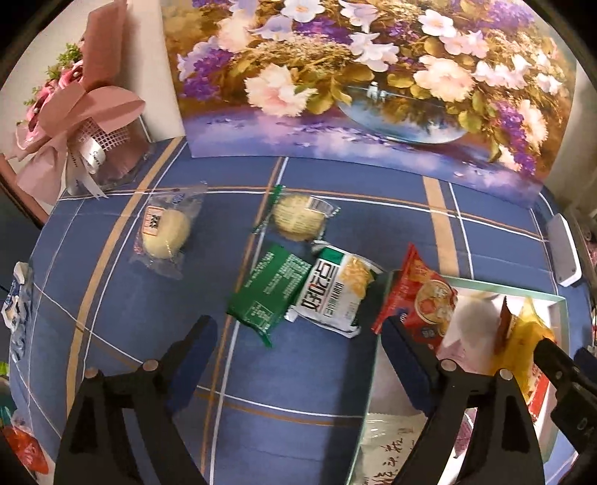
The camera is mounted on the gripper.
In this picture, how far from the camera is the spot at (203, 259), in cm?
roughly 23.1cm
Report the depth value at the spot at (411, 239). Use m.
roughly 0.226m
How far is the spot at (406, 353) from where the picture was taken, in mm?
roughly 78mm
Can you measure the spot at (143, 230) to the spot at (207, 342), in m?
roughly 0.181m
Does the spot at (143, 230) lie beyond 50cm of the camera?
no
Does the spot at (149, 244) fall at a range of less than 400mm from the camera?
yes
